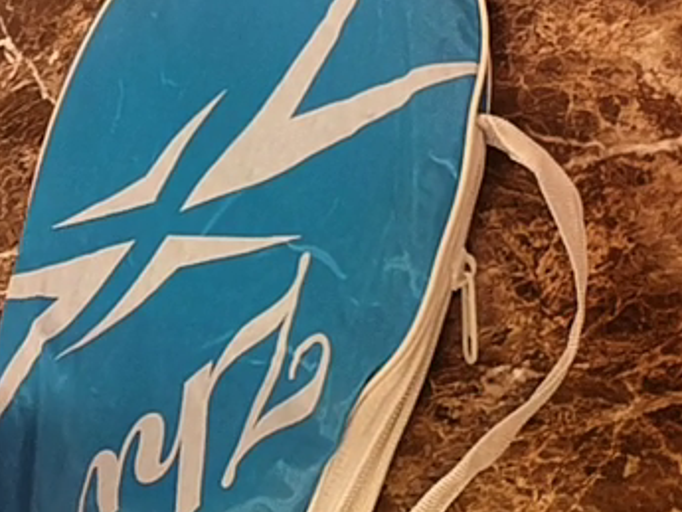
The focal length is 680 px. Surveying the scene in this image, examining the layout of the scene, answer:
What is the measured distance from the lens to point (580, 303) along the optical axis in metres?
0.19

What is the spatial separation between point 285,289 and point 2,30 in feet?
1.02

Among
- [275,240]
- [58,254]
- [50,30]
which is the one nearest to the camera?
[275,240]

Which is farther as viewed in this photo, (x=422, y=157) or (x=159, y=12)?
(x=159, y=12)

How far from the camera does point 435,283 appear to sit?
19.6 cm

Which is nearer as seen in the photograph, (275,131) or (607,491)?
(607,491)

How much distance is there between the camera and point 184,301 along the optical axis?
24.3 cm

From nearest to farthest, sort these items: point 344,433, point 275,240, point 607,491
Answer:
point 607,491
point 344,433
point 275,240

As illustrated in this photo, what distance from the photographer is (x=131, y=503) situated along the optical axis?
0.773 feet

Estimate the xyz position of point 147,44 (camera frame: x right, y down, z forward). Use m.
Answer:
(-0.087, -0.096, 0.288)

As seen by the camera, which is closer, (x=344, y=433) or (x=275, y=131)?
(x=344, y=433)

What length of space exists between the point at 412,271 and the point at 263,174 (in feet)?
0.23

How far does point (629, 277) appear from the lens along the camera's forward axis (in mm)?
189

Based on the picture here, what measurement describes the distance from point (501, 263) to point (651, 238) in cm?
4.8

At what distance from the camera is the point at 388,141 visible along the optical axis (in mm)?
217

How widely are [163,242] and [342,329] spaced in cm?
8.9

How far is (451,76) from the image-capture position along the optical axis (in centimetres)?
21.0

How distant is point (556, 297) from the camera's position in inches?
7.79

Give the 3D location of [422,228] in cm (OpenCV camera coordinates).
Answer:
(2.4, -0.8, 20.2)

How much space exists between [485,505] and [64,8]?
0.35 m

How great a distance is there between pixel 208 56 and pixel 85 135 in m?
0.07

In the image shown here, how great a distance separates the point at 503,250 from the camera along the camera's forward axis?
0.21 m

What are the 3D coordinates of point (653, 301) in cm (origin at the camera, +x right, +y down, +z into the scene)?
(9.1, 1.4, 18.4)
